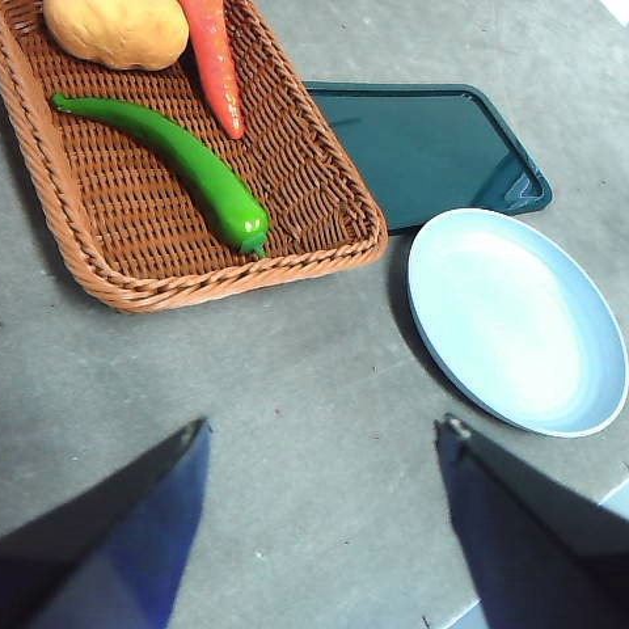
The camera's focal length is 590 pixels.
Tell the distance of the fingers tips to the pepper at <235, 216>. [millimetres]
249 millimetres, roughly.

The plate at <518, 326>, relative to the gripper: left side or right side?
Should be right.

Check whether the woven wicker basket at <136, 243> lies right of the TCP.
Nope

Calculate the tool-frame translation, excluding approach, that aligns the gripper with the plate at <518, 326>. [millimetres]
It's 152 millimetres to the right and 102 millimetres down.

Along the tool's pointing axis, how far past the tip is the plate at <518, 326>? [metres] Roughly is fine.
Roughly 0.32 metres.

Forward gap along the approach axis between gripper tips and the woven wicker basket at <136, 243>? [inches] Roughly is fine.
Roughly 9 inches.

